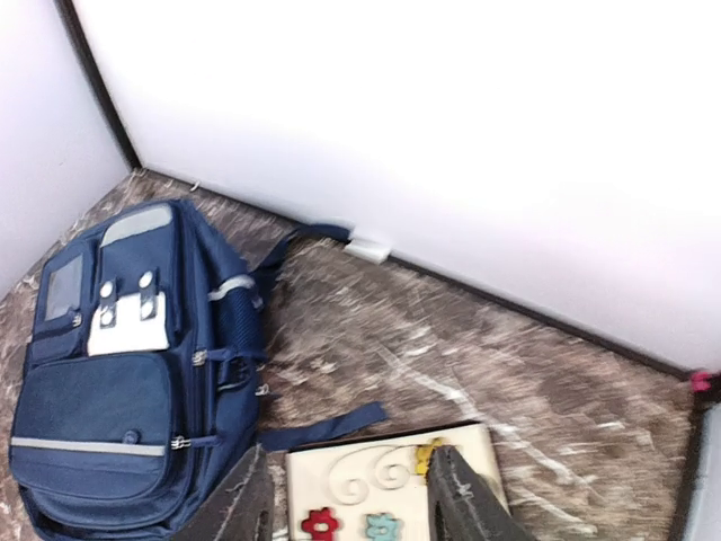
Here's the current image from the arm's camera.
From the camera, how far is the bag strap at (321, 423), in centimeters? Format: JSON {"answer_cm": 39.4}
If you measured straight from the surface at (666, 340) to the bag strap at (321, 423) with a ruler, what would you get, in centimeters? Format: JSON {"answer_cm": 44.4}
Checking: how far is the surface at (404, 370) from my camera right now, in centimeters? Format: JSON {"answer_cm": 43.1}
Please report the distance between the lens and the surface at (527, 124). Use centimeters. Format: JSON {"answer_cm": 31.7}
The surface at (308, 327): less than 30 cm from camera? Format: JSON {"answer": false}
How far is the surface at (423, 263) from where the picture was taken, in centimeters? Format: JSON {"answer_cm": 53.3}
